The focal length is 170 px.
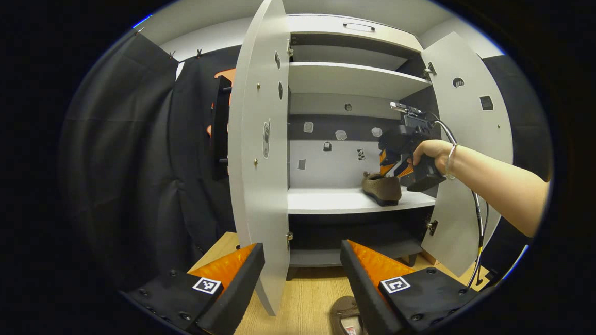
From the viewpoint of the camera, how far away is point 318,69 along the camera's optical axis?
1.347 ft

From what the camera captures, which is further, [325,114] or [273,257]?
[325,114]

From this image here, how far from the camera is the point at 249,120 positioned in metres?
0.143

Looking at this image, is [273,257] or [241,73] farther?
[273,257]

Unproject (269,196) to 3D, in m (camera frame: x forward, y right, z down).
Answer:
(0.220, -0.039, 0.045)

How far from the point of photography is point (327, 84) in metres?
0.530

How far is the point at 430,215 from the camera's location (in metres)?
0.386

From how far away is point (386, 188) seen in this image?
37.9 centimetres

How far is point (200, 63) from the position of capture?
0.805 metres

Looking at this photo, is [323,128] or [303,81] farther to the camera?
[323,128]

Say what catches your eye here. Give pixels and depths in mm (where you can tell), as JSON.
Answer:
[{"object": "wooden floor", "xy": [302, 300]}, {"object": "shoe cabinet", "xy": [354, 80], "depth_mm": 466}]

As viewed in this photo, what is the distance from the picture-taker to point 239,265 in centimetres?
9.8

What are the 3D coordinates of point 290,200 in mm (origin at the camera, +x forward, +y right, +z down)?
(473, -24, 111)

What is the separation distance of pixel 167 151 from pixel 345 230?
39.82 inches

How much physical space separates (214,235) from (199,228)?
5.02 inches

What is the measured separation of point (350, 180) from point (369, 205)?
281mm

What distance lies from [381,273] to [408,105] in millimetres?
723

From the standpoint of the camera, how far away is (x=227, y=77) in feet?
2.634
